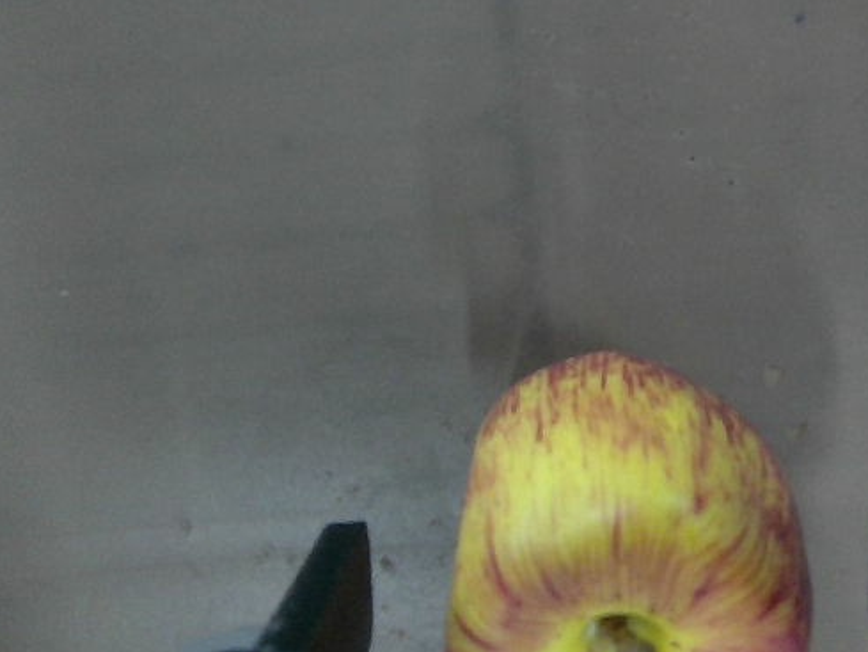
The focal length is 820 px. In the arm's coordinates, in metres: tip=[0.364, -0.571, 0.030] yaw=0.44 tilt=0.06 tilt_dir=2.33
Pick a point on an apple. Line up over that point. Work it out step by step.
Apple: at (629, 539)
Going straight down, the gripper lands at: (616, 540)
Error right in the picture ≈ 0.001 m
Error up in the picture ≈ 0.016 m
Picture right, in the arm's axes = (cos(yaw), sin(yaw)) = (cos(0.44), sin(0.44)) = (0.905, 0.426)
Picture up, in the arm's axes = (-sin(yaw), cos(yaw)) = (-0.426, 0.905)
Move = error right × picture right + error up × picture up = 0.001 × (0.905, 0.426) + 0.016 × (-0.426, 0.905) = (-0.006, 0.015) m
Target = tip + move = (0.364, -0.571) + (-0.006, 0.015) = (0.358, -0.556) m
Distance to move = √((-0.006)² + 0.015²) = 0.016 m
Already lined up (within 0.02 m)? 0.016 < 0.02, so yes
